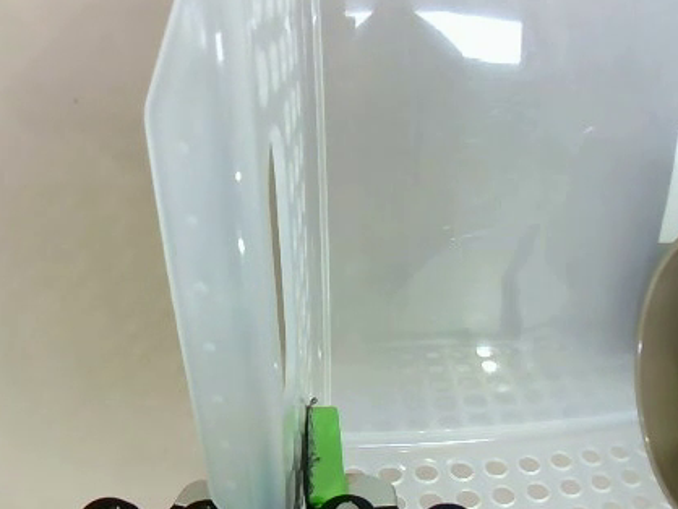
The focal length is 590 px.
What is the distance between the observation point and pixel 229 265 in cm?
7.6

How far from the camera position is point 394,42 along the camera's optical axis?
0.16 meters

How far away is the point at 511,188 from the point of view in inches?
6.95

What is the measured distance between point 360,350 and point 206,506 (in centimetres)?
10.7

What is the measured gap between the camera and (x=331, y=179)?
0.18m

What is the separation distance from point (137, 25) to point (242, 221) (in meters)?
0.11

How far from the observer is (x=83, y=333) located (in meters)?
0.20

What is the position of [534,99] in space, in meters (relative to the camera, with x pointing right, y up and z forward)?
(0.058, 0.045, 0.163)

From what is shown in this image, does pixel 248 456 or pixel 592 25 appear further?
pixel 592 25

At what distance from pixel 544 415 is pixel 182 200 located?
18.1 cm

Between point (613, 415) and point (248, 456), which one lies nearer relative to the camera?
point (248, 456)

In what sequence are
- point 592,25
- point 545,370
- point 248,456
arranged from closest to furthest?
point 248,456
point 592,25
point 545,370

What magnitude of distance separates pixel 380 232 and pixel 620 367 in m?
0.11

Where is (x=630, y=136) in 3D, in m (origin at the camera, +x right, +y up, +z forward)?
(0.091, 0.036, 0.166)

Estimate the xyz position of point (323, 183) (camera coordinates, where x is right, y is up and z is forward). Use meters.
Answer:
(-0.004, 0.021, 0.177)

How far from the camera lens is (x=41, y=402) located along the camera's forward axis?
222 millimetres

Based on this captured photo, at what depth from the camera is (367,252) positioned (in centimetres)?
18.7

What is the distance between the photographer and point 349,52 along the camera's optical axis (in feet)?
0.52

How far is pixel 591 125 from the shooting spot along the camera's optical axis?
0.17m

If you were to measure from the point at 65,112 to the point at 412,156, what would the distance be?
0.351ft

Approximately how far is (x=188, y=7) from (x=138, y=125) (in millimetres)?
111

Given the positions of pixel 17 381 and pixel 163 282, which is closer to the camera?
pixel 163 282

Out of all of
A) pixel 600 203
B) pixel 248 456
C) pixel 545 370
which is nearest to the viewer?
pixel 248 456
